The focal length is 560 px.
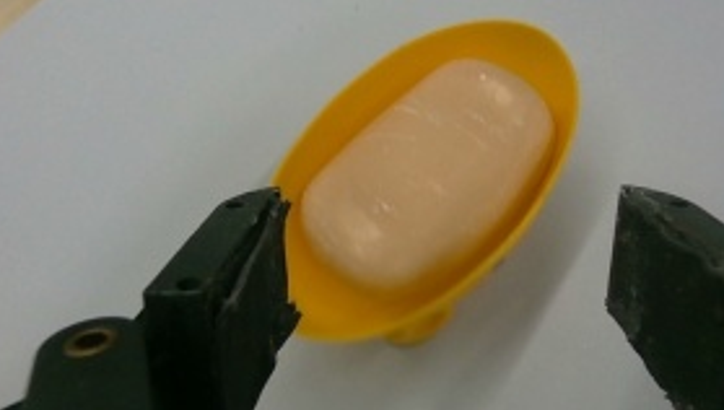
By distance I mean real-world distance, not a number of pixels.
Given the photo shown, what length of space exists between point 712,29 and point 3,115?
1.093ft

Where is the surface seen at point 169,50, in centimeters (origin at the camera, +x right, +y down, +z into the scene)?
(-9.5, -7.7, 28.2)

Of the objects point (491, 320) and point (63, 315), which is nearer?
point (491, 320)

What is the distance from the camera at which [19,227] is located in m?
0.248

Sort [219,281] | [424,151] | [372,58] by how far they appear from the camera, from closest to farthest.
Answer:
[219,281]
[424,151]
[372,58]

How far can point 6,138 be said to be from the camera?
271 millimetres

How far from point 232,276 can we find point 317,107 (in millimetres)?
184

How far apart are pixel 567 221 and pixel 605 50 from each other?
8.8 centimetres

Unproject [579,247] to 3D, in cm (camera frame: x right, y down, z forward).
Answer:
(8.2, 1.6, 20.5)

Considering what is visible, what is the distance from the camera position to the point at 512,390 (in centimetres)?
18.8

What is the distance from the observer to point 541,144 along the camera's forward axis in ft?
0.616

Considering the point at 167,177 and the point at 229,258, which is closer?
the point at 229,258

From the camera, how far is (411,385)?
194mm

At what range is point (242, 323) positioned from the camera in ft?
0.250

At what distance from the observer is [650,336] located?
0.276 feet

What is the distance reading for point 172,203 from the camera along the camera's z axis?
242 mm

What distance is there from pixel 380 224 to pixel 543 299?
0.067 meters

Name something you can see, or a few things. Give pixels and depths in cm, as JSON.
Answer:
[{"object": "soap", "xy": [434, 169], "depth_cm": 18.8}, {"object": "dish", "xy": [530, 68], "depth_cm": 20.1}]
